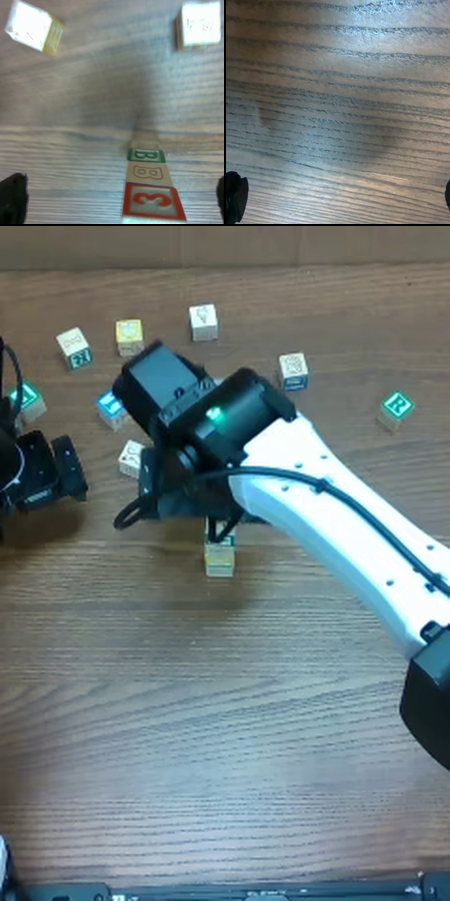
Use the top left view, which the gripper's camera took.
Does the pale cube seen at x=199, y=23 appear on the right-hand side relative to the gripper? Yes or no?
yes

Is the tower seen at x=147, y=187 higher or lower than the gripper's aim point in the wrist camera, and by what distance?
down: 1.5 cm

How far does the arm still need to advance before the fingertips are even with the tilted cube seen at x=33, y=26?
11.0 cm

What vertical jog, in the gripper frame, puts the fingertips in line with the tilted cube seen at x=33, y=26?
up: 6.6 cm

